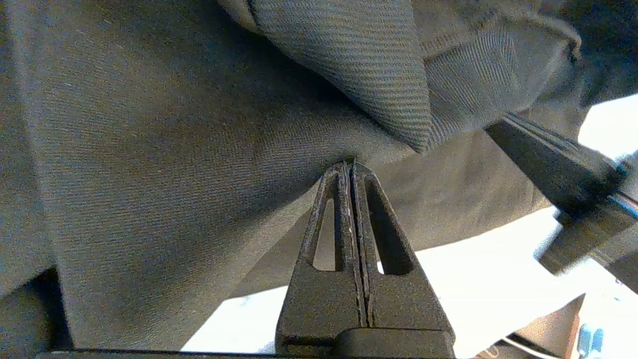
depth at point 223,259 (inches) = 4.8
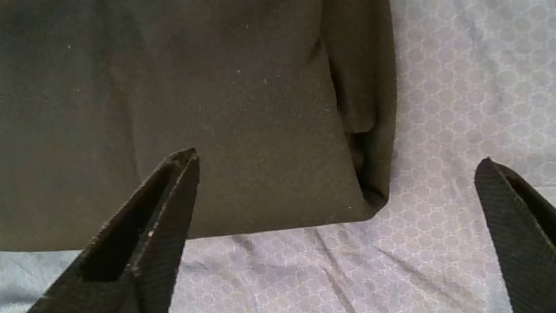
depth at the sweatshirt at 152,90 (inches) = 7.2
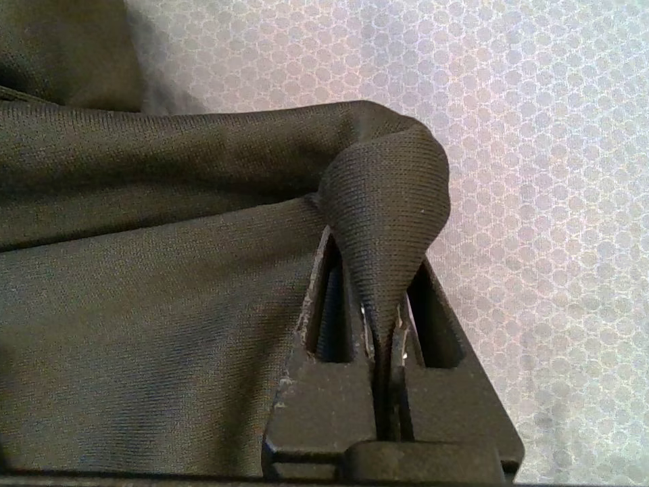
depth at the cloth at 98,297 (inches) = 5.8
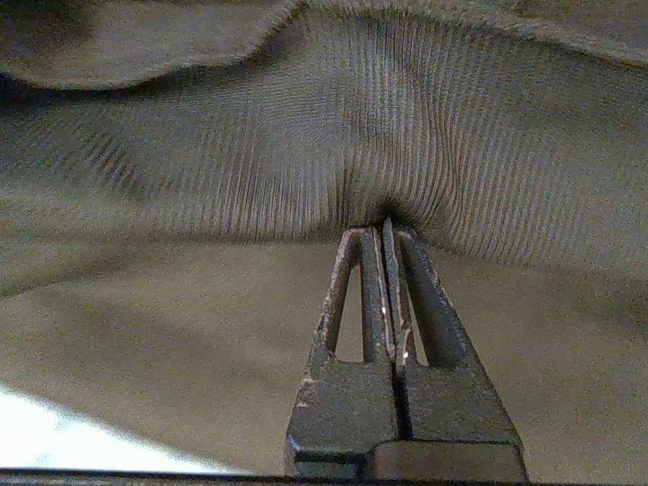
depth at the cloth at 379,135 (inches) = 5.3
